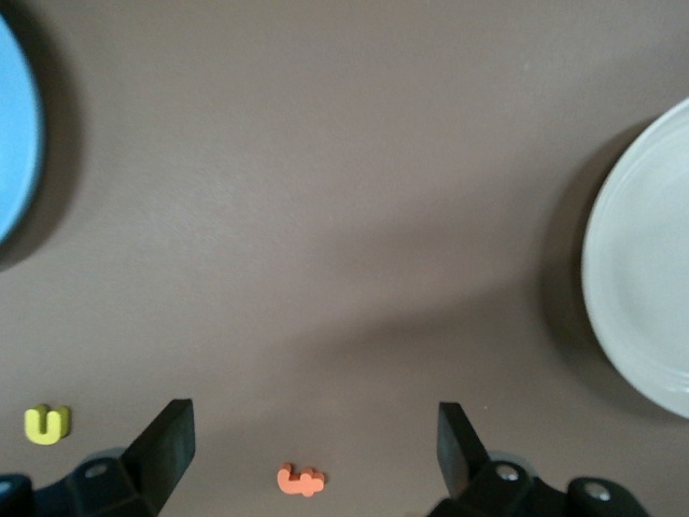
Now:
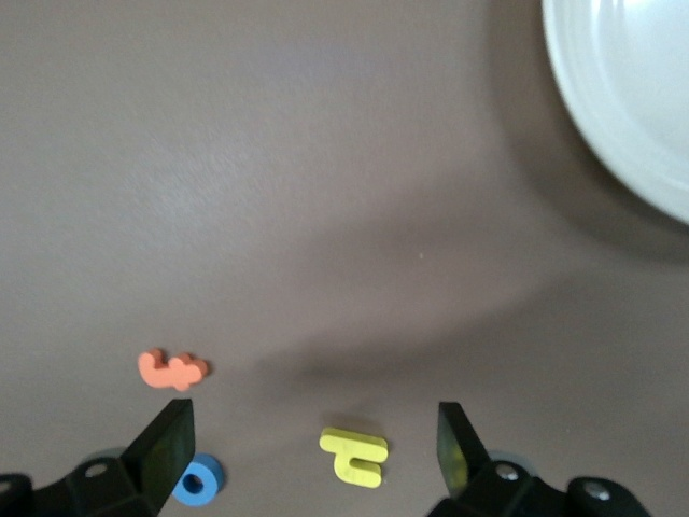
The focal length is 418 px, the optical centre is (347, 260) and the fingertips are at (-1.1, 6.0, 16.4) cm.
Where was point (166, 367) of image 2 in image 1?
[297, 480]
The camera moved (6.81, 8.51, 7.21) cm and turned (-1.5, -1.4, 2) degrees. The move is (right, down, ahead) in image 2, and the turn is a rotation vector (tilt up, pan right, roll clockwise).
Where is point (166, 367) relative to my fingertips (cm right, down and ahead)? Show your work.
In image 1: (297, 480)
Lens distortion: small
With the camera's turn undone = (297, 480) rotated by (1.5, 1.4, -2) degrees = (315, 467)
Disparity in x = 315 - 166 = 149 px
Pixels from centre = 315 - 347 = -32 px
Depth = (focal length × move right - pixels from centre × move ahead) / disparity = (418 × 6.81 - (-32) × 7.21) / 149 = (2846.58 - (-230.72)) / 149 = 3077.3 / 149 = 20.7 cm
Right of the camera = (x - centre x) × depth / focal length = (166 - 347) × 20.7 / 418 = -9.0 cm
Down from the camera = (y - centre y) × depth / focal length = (367 - 260) × 20.7 / 418 = 5.3 cm
Offset = (right, down, depth) - fingertips = (-9.0, 5.3, 20.7) - (-1.1, 6.0, 16.4) = (-7.9, -0.7, 4.3) cm
Between the fingers? no
